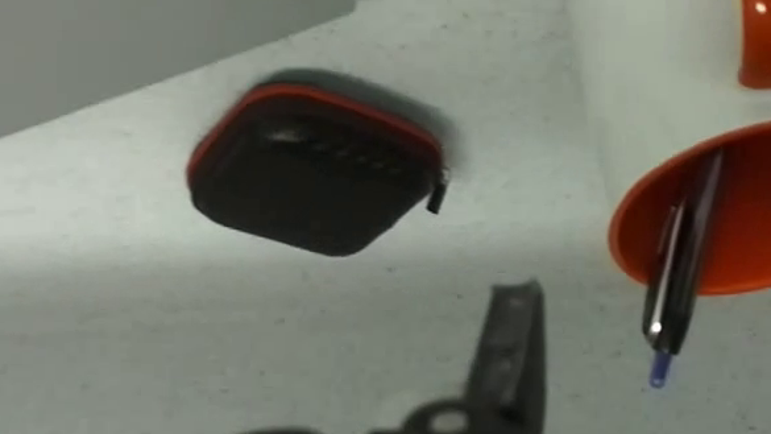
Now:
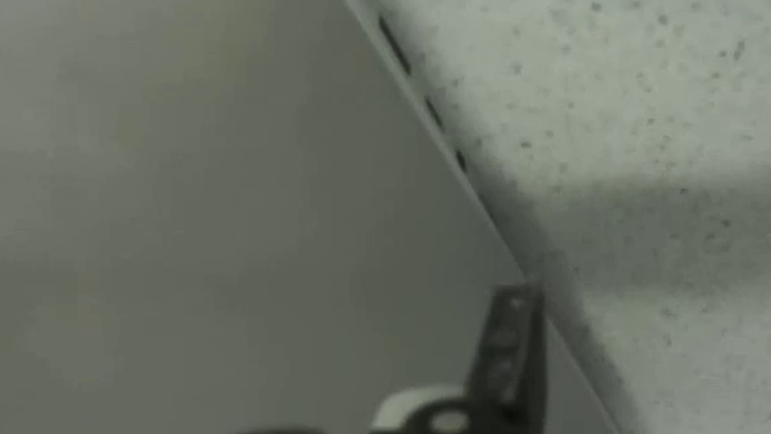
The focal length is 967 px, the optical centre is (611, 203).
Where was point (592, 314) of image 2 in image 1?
out of view
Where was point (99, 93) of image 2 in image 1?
out of view
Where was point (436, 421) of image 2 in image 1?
on the gripper
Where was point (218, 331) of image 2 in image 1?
out of view
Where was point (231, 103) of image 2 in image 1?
out of view
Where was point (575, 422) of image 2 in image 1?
out of view
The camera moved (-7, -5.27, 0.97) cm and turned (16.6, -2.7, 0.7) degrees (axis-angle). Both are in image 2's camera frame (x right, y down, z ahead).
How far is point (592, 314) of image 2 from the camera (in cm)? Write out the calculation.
Same point in image 1: out of view, so can't triangulate
Estimated depth ~ 25.7 cm
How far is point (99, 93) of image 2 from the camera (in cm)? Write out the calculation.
Same point in image 1: out of view, so can't triangulate
Estimated depth ~ 17.4 cm
